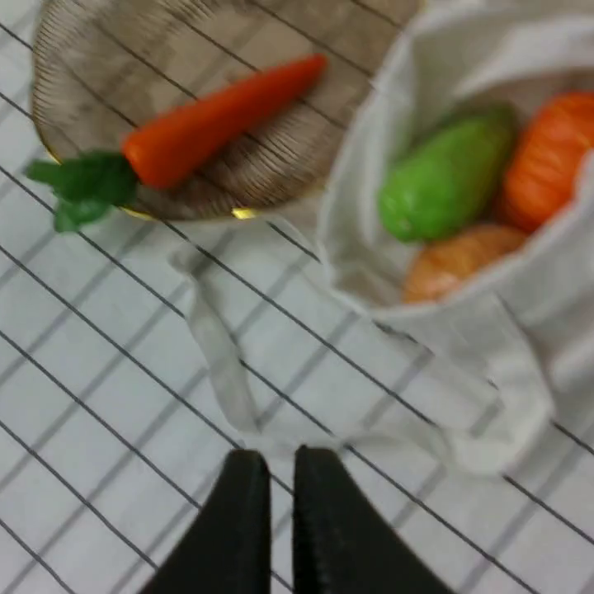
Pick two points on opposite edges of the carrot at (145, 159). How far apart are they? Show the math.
Real size ≈ 16.5 cm
Edges: (55, 195), (294, 100)
Size in the image = √((294 - 55)² + (195 - 100)²) = 257 px
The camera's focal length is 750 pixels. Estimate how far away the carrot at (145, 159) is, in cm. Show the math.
Distance = focal length × real size / size in the image = 750 × 16.5 / 257 = 48.2 cm
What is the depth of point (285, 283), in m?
0.46
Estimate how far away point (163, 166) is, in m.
0.44
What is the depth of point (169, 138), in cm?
44.3
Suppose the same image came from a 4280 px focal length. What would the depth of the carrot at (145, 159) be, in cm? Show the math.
Distance = focal length × real size / size in the image = 4280 × 16.5 / 257 = 274.8 cm
